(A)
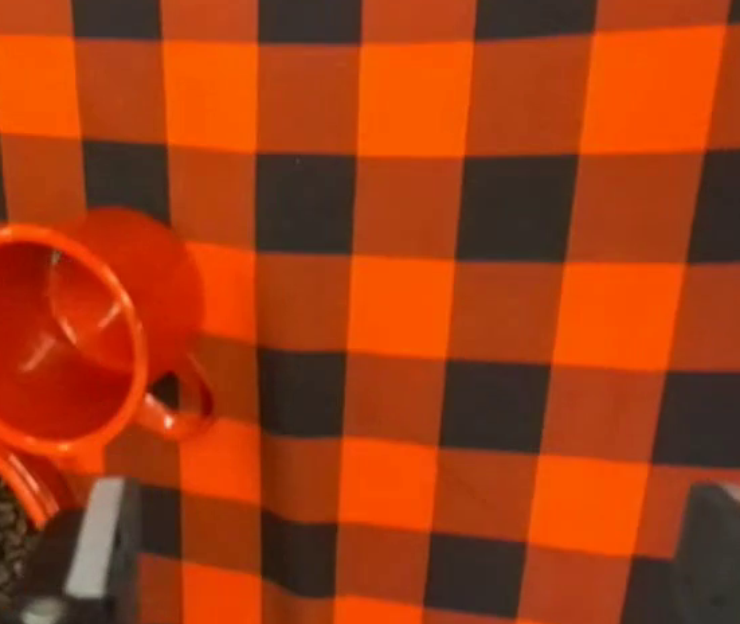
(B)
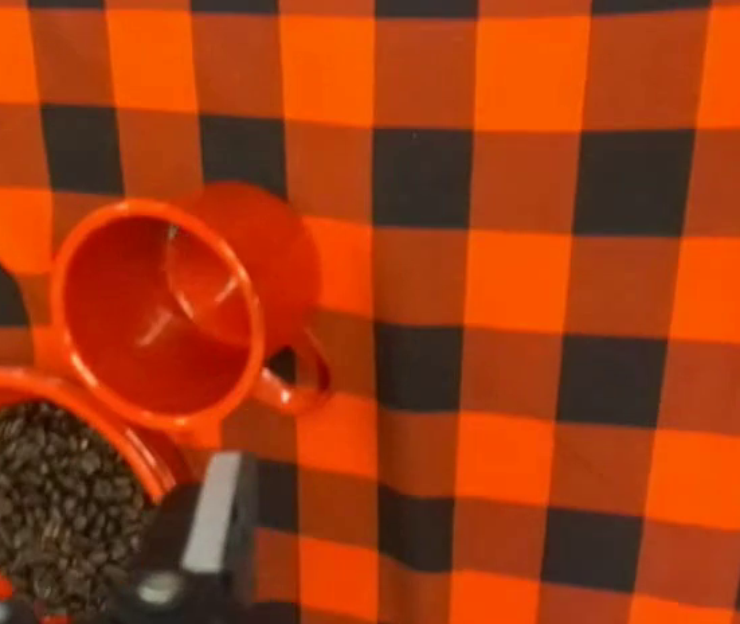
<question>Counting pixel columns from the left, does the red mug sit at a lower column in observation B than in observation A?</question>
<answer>no</answer>
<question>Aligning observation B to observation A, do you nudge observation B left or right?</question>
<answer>left</answer>
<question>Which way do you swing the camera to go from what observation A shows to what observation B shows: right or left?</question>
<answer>left</answer>
